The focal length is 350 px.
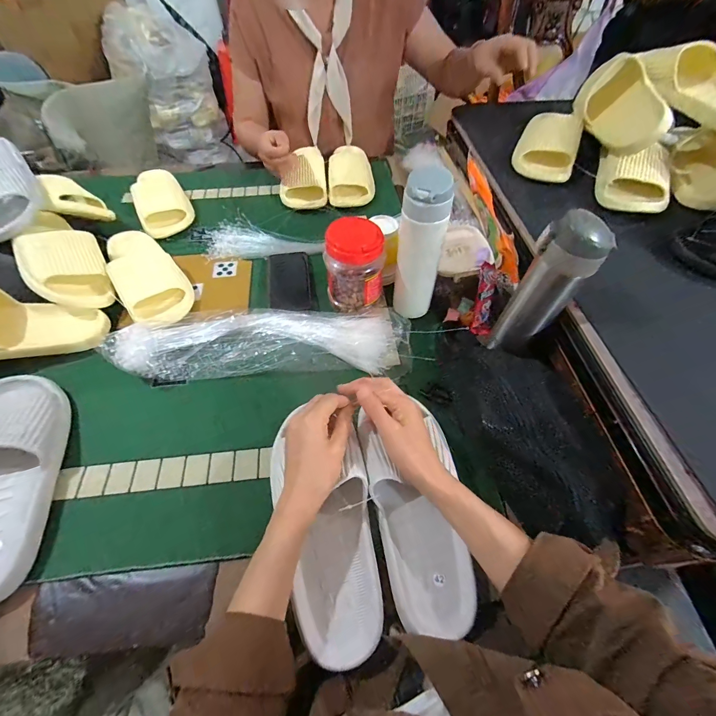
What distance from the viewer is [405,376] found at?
0.532 metres

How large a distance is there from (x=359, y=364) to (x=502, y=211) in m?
0.404

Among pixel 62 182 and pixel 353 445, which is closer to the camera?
pixel 353 445

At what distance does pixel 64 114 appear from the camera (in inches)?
38.07

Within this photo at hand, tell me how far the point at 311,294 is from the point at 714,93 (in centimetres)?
71.0

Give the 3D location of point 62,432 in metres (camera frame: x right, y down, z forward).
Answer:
(-0.391, 0.099, 0.459)

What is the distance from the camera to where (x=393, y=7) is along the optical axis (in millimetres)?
777

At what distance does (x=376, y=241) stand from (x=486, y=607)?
47.5 centimetres

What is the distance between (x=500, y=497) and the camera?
1.379ft

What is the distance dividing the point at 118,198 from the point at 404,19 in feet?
2.602

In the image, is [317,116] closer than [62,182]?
No

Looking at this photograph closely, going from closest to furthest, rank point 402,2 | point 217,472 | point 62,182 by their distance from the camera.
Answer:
point 217,472
point 62,182
point 402,2

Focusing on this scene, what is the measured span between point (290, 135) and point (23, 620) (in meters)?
1.027

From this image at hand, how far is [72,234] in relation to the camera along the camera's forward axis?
0.597 m

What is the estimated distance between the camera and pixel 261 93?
0.868 meters

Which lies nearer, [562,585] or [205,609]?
[562,585]

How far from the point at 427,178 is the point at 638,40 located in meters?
0.966

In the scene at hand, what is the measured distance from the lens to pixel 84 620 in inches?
13.89

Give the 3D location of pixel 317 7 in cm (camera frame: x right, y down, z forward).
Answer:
(-8.5, -73.8, 73.0)

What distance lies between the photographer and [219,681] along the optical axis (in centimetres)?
26.6

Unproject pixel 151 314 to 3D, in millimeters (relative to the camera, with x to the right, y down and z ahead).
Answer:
(-342, -71, 573)

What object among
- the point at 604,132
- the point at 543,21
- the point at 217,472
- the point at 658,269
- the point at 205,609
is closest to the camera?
the point at 205,609

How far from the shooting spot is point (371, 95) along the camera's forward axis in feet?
2.846
